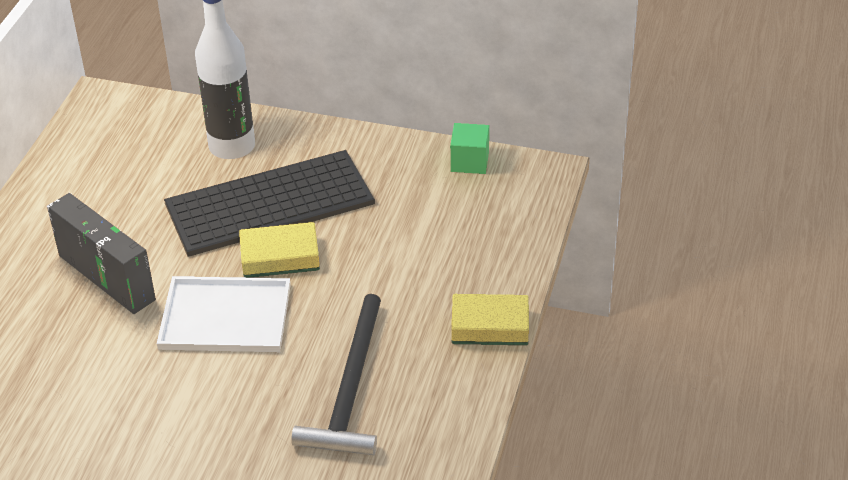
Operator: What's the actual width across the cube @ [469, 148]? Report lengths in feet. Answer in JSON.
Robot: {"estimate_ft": 0.2}
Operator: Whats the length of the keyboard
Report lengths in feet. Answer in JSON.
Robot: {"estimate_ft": 1.0}
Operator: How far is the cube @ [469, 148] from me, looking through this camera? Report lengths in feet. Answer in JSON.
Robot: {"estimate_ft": 8.0}
